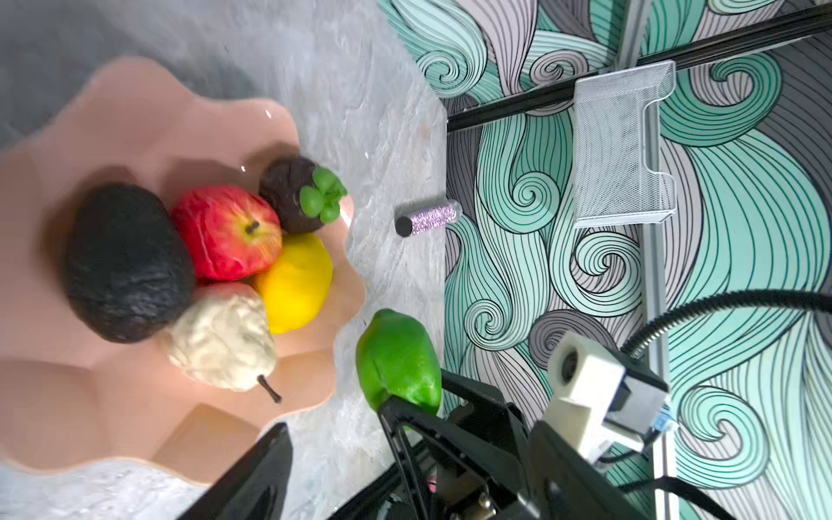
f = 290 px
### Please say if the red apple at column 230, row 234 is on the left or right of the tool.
left

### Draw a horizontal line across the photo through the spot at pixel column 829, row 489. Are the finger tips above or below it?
above

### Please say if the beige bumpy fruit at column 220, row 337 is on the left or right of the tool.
left

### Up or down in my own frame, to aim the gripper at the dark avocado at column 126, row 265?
up

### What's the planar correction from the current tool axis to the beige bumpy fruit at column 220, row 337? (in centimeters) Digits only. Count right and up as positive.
[-11.7, -3.0]

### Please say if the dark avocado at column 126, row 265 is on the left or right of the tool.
left

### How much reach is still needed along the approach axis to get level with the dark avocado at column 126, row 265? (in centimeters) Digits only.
7.2

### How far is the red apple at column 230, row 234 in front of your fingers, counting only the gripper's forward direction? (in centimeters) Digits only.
12.1

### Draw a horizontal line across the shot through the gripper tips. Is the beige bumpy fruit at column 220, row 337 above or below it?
above

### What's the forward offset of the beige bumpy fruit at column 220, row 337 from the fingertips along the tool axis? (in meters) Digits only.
0.085

